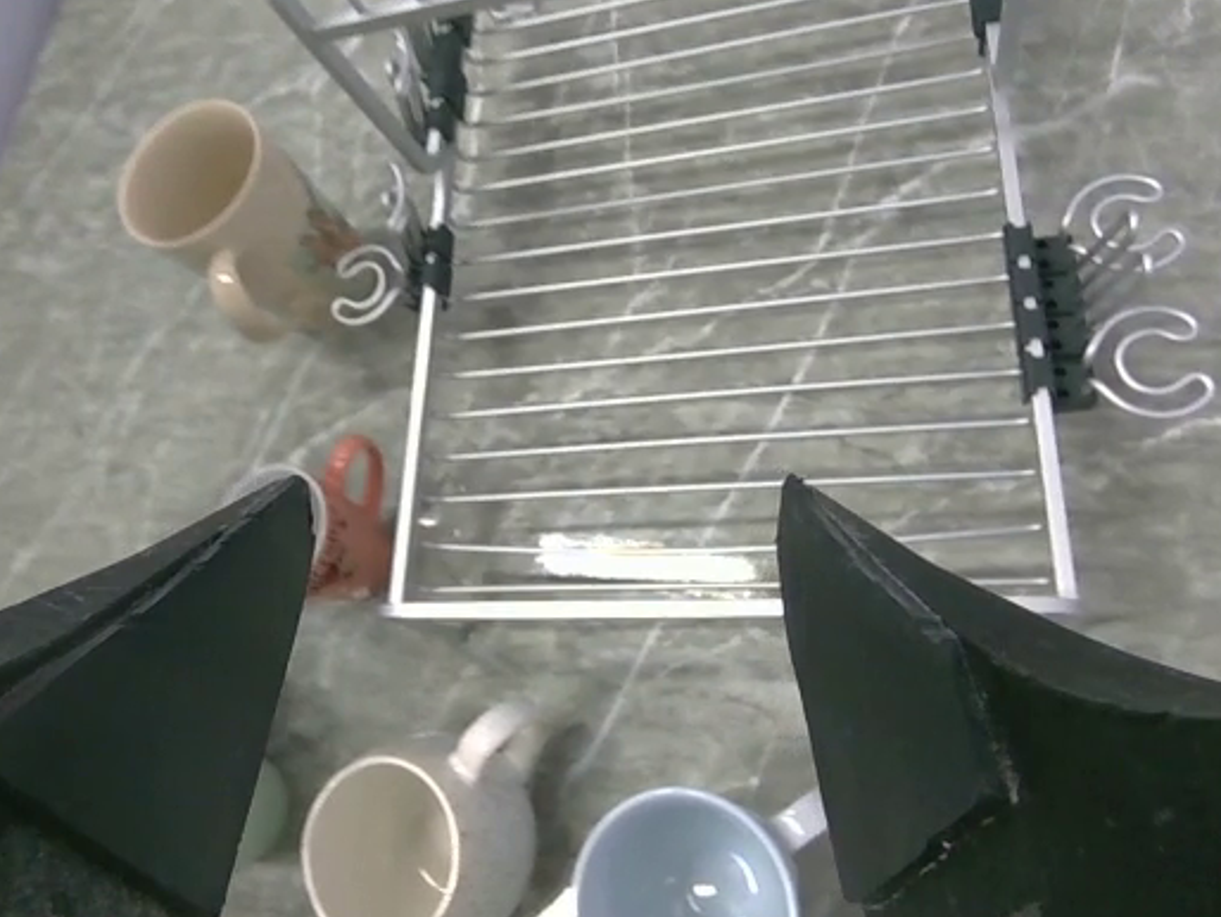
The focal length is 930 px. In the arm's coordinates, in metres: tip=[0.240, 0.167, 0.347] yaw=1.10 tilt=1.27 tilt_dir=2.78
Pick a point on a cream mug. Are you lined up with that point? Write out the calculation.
Cream mug: pixel (245, 200)
Where the gripper would land if lowered straight down: (814, 674)
Gap right in the picture ≈ -0.253 m
Gap up in the picture ≈ 0.236 m
Picture right, in the arm's axes = (cos(yaw), sin(yaw)) = (cos(1.10), sin(1.10)) = (0.454, 0.891)
Picture up, in the arm's axes = (-sin(yaw), cos(yaw)) = (-0.891, 0.454)
Move = gap right × picture right + gap up × picture up = -0.253 × (0.454, 0.891) + 0.236 × (-0.891, 0.454) = (-0.325, -0.118) m
Goal = tip + move = (0.240, 0.167) + (-0.325, -0.118) = (-0.085, 0.049) m
Distance to move = √((-0.325)² + (-0.118)²) = 0.346 m
Lined up (within 0.02 m)? 0.346 ≥ 0.02, so no
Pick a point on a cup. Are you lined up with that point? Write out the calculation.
Cup: pixel (419, 842)
Where the gripper would land if lowered straight down: (814, 674)
Gap right in the picture ≈ -0.207 m
Gap up in the picture ≈ -0.078 m
Picture right, in the arm's axes = (cos(yaw), sin(yaw)) = (cos(1.10), sin(1.10)) = (0.454, 0.891)
Picture up, in the arm's axes = (-sin(yaw), cos(yaw)) = (-0.891, 0.454)
Move = gap right × picture right + gap up × picture up = -0.207 × (0.454, 0.891) + (-0.078) × (-0.891, 0.454) = (-0.024, -0.220) m
Goal = tip + move = (0.240, 0.167) + (-0.024, -0.220) = (0.216, -0.053) m
Distance to move = √((-0.024)² + (-0.220)²) = 0.221 m
Lined up (within 0.02 m)? 0.221 ≥ 0.02, so no
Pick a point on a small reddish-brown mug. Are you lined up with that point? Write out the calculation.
Small reddish-brown mug: pixel (350, 561)
Where the gripper would land if lowered straight down: (814, 674)
Gap right in the picture ≈ -0.224 m
Gap up in the picture ≈ 0.058 m
Picture right, in the arm's axes = (cos(yaw), sin(yaw)) = (cos(1.10), sin(1.10)) = (0.454, 0.891)
Picture up, in the arm's axes = (-sin(yaw), cos(yaw)) = (-0.891, 0.454)
Move = gap right × picture right + gap up × picture up = -0.224 × (0.454, 0.891) + 0.058 × (-0.891, 0.454) = (-0.153, -0.173) m
Goal = tip + move = (0.240, 0.167) + (-0.153, -0.173) = (0.087, -0.006) m
Distance to move = √((-0.153)² + (-0.173)²) = 0.231 m
Lined up (within 0.02 m)? 0.231 ≥ 0.02, so no
